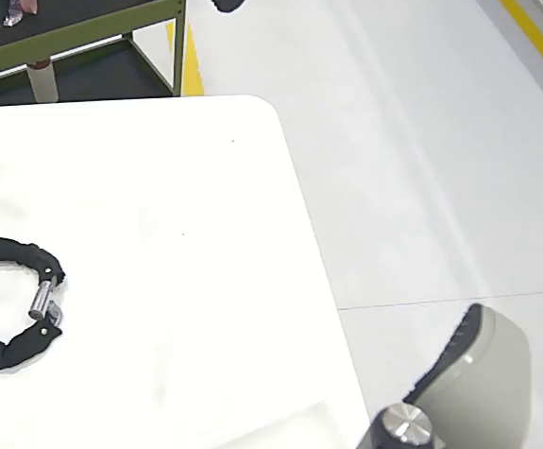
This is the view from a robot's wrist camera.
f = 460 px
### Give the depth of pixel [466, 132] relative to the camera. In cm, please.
173.3cm

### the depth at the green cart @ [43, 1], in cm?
108.8cm

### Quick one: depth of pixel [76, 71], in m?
1.293m

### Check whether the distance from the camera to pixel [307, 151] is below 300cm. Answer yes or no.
yes

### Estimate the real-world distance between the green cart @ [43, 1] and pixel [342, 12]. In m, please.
1.259m

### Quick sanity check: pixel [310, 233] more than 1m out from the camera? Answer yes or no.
no

